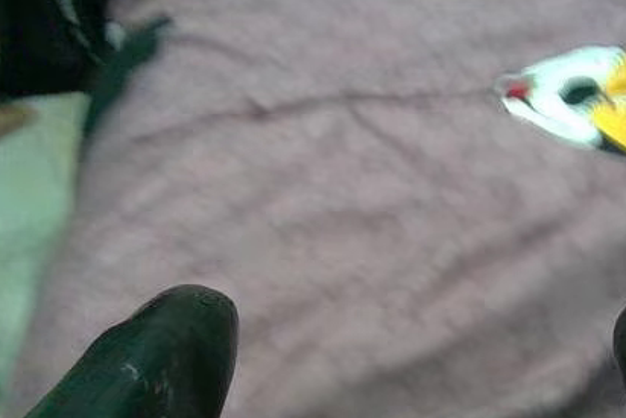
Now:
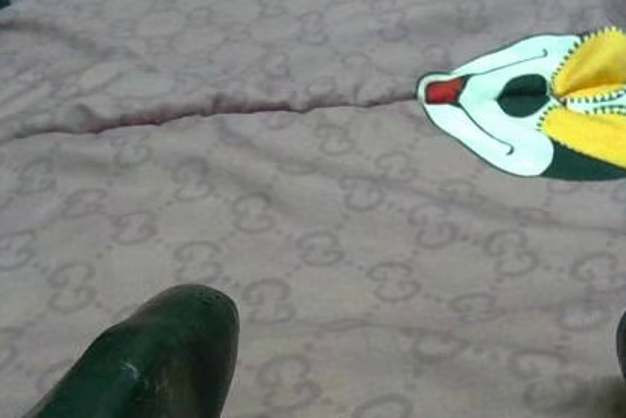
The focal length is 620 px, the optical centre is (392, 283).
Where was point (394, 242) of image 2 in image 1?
[485, 194]
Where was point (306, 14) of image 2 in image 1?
[405, 28]
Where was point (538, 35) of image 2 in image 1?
[590, 46]
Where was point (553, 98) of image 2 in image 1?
[601, 96]
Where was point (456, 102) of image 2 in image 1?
[526, 98]
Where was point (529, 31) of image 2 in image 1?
[583, 42]
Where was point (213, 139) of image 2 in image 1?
[347, 122]
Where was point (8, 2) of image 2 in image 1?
[169, 20]
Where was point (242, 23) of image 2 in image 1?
[356, 36]
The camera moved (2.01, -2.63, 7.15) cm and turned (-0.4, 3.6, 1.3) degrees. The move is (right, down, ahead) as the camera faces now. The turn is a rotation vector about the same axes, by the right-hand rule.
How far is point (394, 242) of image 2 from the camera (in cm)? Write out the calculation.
In image 1: (485, 194)
Lens distortion: small
Corrected for the turn = (485, 194) rotated by (0.4, -3.6, -1.3) degrees = (443, 189)
Shift in y = 189 − 242 = -53 px
Pixels from centre = 189 − 283 = -94 px
Depth = (focal length × move down − pixels from centre × move ahead) / shift = (620 × (-2.63) − (-94) × 7.15) / (-53) = (-1630.6 − (-672.1)) / (-53) = -958.5 / (-53) = 18.1 cm
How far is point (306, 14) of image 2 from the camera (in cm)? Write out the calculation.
In image 1: (405, 28)
Lens distortion: small
Corrected for the turn = (405, 28) rotated by (0.4, -3.6, -1.3) degrees = (360, 23)
Shift in x = 360 − 306 = 54 px
Pixels from centre = 360 − 392 = -32 px
Depth = (focal length × move right − pixels from centre × move ahead) / shift = (620 × 2.01 − (-32) × 7.15) / 54 = (1246.2 − (-228.8)) / 54 = 1475 / 54 = 27.3 cm
